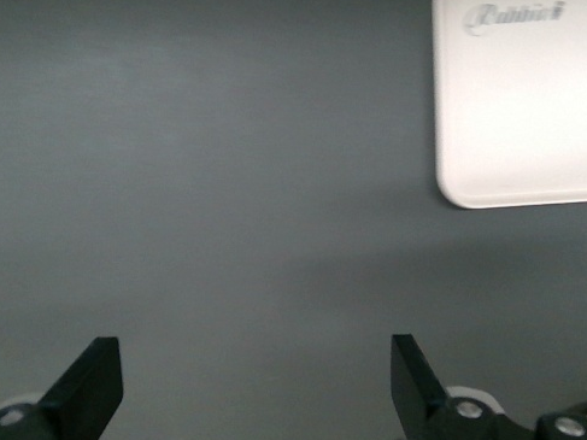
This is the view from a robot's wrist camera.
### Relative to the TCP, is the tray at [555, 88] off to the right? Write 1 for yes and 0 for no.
1

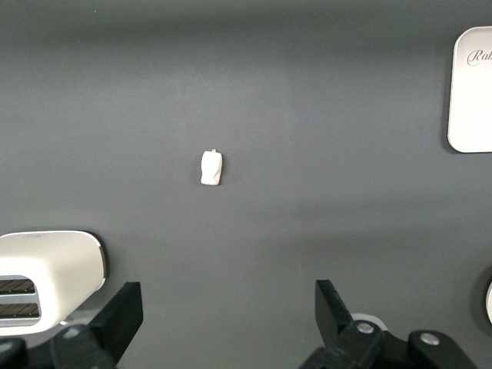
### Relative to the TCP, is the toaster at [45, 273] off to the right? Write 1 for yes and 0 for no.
0

